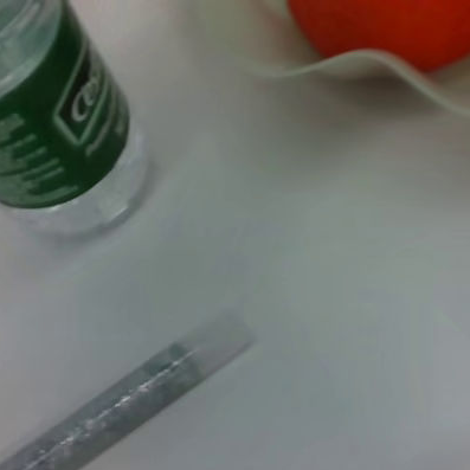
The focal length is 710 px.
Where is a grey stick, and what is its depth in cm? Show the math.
Location: (105, 432)
Endpoints: (57, 423), (85, 464)
Apparent span = sqrt((85 - 57)**2 + (464 - 423)**2) = 50 px
True span ~ 1.6 cm
Depth = focal length * true span / apparent span = 710 * 1.6 / 50 = 22.7 cm
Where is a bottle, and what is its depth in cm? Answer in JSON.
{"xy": [21, 107], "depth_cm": 19.2}
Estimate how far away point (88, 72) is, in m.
0.208
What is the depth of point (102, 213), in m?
0.251
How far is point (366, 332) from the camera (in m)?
0.233
